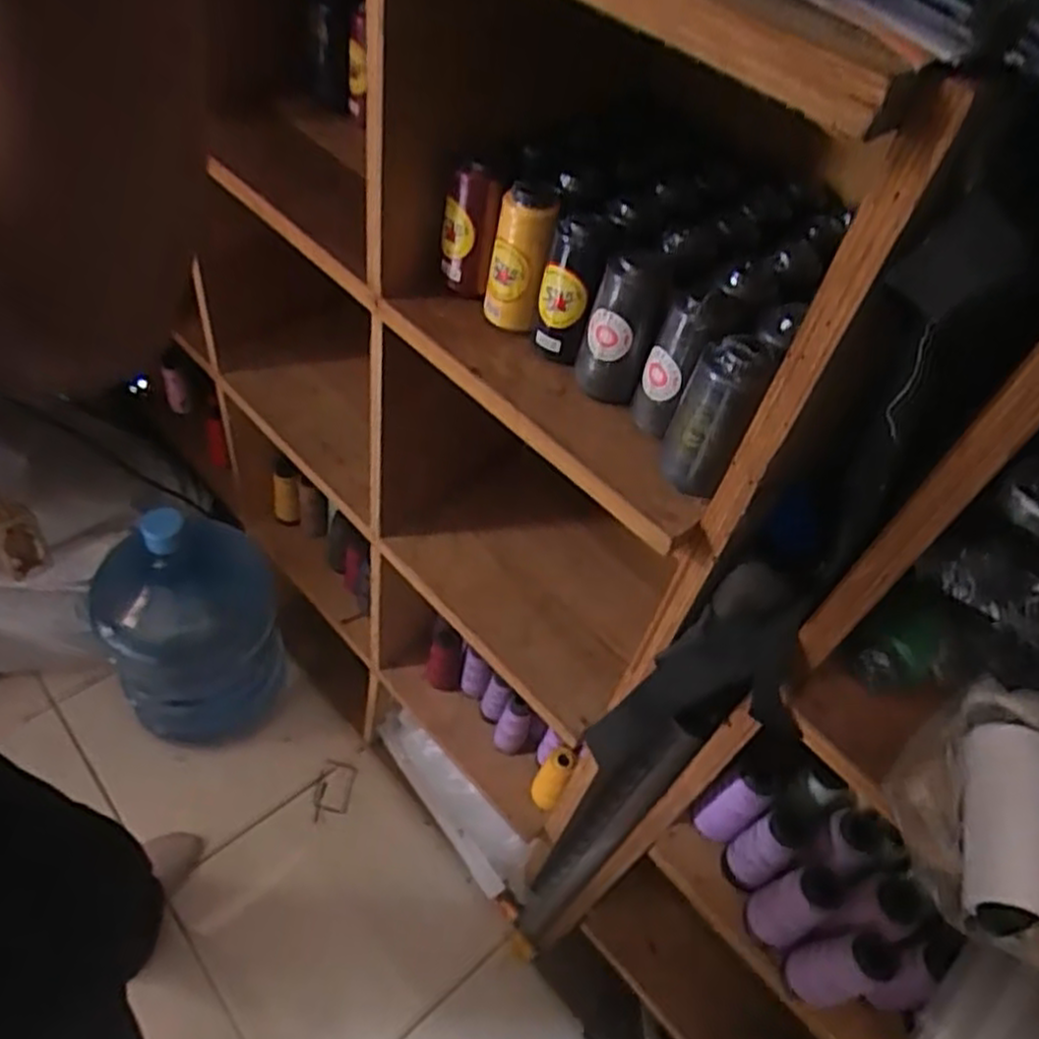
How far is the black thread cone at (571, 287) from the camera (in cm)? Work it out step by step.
Endpoints: (591, 213), (546, 357)
Real size ≈ 11.3 cm
Size in the image = √((591 - 546)² + (357 - 213)²) = 151 px
Focal length ≈ 770 px
Depth = focal length · real size / size in the image = 770 · 11.3 / 151 = 57.6 cm
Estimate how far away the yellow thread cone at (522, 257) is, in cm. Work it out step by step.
Endpoints: (535, 182), (506, 331)
Real size ≈ 11.7 cm
Size in the image = √((535 - 506)² + (331 - 182)²) = 152 px
Depth = focal length · real size / size in the image = 770 · 11.7 / 152 = 59.3 cm
